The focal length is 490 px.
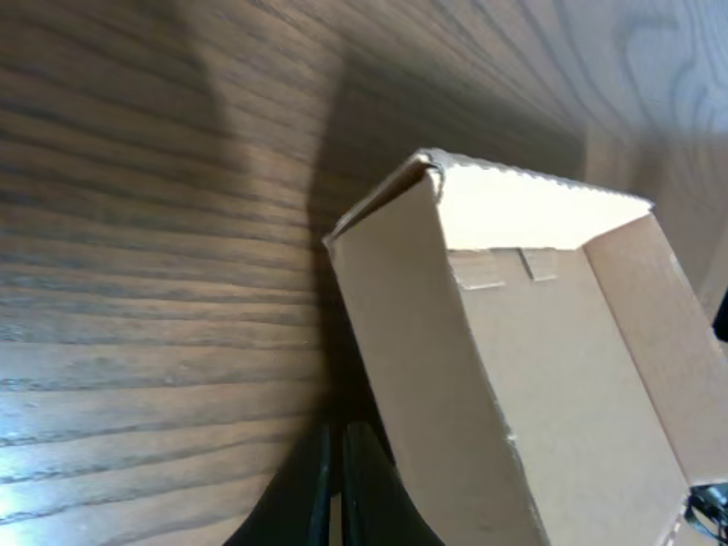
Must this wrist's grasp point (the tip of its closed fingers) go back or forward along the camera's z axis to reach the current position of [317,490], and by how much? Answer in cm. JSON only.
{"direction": "back", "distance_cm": 2.7}

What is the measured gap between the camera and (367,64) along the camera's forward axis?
14.9cm

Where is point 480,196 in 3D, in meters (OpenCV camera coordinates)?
(0.033, -0.022, 0.143)

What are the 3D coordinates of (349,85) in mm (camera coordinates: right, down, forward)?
(-4, -56, 146)

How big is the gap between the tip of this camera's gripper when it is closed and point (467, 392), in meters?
0.035

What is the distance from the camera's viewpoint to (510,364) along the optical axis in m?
0.185

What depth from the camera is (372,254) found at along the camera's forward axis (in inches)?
4.99

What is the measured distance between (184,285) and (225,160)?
0.034 meters

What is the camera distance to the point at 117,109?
0.328ft

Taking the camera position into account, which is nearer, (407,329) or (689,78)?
(407,329)

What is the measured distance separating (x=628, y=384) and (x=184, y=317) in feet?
0.715

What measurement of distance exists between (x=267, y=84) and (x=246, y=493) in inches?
5.11

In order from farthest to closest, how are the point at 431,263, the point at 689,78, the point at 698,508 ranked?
the point at 689,78, the point at 698,508, the point at 431,263

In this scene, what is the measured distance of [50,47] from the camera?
0.289 feet

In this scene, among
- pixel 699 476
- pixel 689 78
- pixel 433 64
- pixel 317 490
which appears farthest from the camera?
pixel 689 78

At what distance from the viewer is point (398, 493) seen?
67mm

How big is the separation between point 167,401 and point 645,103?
0.366 metres

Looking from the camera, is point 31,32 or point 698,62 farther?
point 698,62

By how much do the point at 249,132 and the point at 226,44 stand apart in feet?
0.070

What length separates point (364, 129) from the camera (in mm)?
157

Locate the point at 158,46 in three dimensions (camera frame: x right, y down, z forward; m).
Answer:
(-0.044, -0.049, 0.103)

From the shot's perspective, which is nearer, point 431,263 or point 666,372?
point 431,263

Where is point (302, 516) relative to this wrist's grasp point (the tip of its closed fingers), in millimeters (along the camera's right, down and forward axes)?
(-1, -4, -34)

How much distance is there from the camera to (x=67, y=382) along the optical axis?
108 mm

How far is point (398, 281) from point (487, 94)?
11.8 cm

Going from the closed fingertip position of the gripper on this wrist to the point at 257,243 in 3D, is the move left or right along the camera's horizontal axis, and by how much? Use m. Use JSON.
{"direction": "left", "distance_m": 0.023}

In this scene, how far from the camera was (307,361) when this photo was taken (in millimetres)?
167
